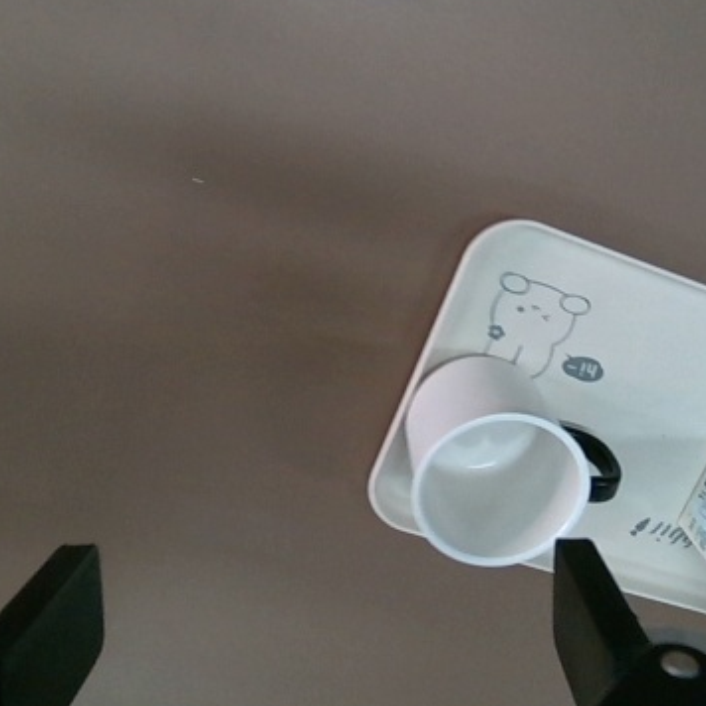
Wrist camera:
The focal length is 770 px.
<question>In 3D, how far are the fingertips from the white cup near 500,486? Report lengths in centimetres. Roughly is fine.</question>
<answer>~34 centimetres</answer>
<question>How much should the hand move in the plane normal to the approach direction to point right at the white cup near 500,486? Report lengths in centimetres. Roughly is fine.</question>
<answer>right: 8 centimetres / down: 10 centimetres</answer>
